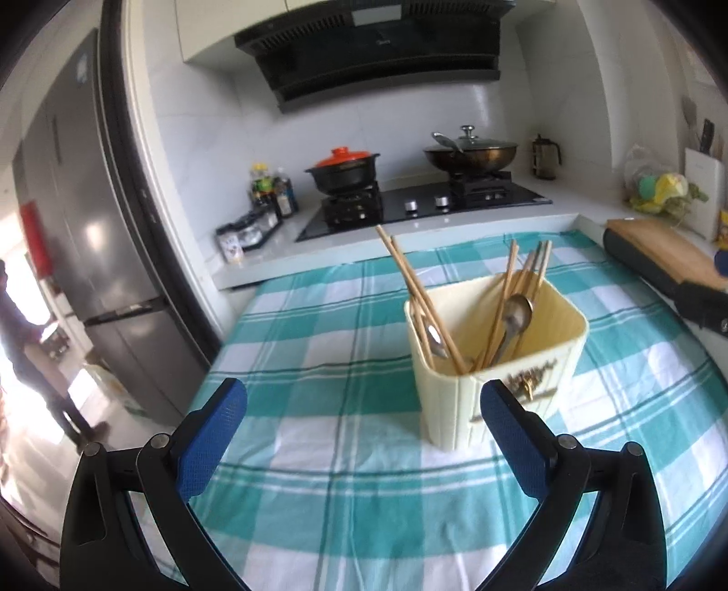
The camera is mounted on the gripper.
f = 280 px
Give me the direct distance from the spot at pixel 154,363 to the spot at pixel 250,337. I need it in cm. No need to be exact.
Approx. 75 centimeters
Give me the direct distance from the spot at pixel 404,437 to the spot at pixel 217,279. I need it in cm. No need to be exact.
Approx. 67 centimeters
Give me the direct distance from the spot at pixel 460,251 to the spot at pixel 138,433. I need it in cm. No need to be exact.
Approx. 200 centimeters
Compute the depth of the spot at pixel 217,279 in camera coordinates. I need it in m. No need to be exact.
Approx. 0.73 meters
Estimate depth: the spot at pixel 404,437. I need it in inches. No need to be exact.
Approx. 11 inches
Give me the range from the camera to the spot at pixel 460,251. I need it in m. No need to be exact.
Approx. 0.60 meters
